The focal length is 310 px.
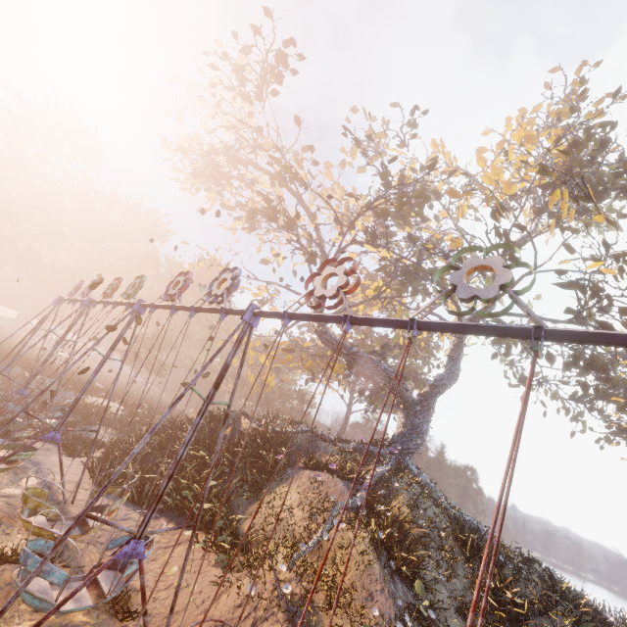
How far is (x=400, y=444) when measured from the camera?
1803cm

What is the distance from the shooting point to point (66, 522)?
8.13m

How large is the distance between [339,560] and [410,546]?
2558 millimetres

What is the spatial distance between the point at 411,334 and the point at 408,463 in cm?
1592

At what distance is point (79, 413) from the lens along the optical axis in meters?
20.4

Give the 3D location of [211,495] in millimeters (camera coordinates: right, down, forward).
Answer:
(-3656, 6490, 11195)

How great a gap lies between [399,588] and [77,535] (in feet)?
28.8

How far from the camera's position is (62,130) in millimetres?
58125

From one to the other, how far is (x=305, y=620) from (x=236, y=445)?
7773 mm

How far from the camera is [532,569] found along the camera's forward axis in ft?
43.0

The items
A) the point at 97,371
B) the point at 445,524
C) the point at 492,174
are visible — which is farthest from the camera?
the point at 492,174

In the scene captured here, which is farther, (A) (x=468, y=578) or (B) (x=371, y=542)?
(A) (x=468, y=578)

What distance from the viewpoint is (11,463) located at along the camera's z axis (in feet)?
32.0

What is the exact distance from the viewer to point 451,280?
4324mm

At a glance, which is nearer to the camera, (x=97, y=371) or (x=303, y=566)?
(x=303, y=566)

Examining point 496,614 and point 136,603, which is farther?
point 496,614

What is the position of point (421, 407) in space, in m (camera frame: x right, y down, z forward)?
(6.63, 5.73, 19.19)

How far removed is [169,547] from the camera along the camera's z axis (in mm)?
9727

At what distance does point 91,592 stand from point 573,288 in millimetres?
20923

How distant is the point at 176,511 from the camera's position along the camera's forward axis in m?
10.6

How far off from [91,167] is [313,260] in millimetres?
68091

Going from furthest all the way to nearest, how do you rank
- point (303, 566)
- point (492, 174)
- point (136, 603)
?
point (492, 174), point (303, 566), point (136, 603)

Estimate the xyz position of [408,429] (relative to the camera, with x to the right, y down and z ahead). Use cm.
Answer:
(563, 691, 1866)
